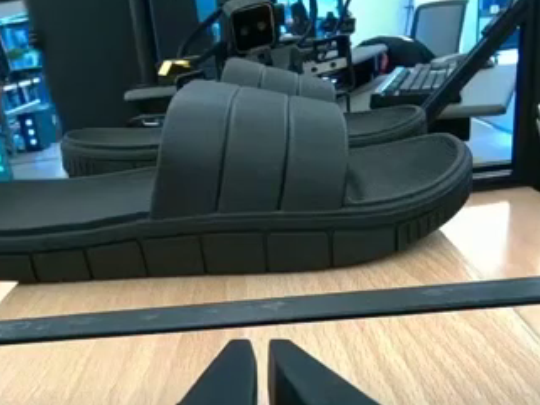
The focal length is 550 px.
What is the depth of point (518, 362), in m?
0.131
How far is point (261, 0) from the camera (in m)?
0.558
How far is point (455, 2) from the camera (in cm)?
357.2
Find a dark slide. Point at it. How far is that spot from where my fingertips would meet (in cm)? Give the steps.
Where the fingertips would meet: pixel (258, 358), depth ~ 11.0 cm
Dark slide: pixel (264, 199), depth ~ 19.0 cm
Ahead = object depth - fingertip depth = 19.0 - 11.0 = 8.0 cm
Right of the fingertips ~ 1.0 cm
Down from the fingertips ~ -4.1 cm
Straight-line distance = sqrt(ahead**2 + right**2 + down**2) = sqrt(8.0**2 + 1.0**2 + (-4.1)**2) = 9.0 cm
